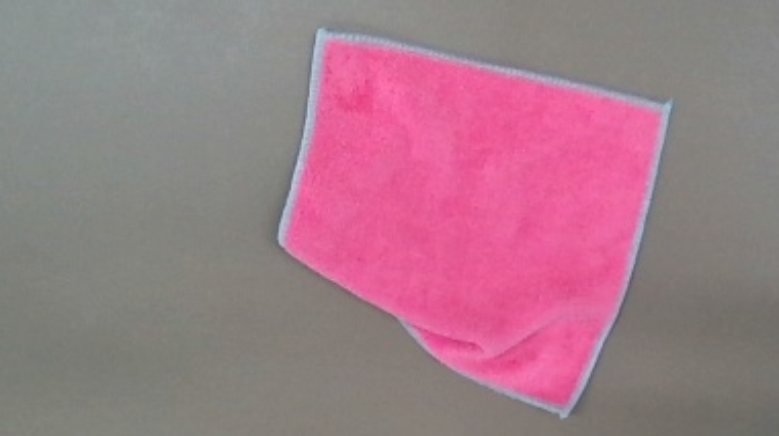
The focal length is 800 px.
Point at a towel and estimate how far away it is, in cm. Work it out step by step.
Pixel: (472, 195)
Opposite edges: (292, 187), (634, 263)
Apparent size = sqrt((634 - 292)**2 + (263 - 187)**2) = 350 px
Real size ~ 24.3 cm
Depth = focal length * real size / apparent size = 800 * 24.3 / 350 = 55.5 cm
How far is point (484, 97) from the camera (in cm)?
53.4
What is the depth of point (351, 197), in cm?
55.0
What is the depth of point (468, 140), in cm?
54.0
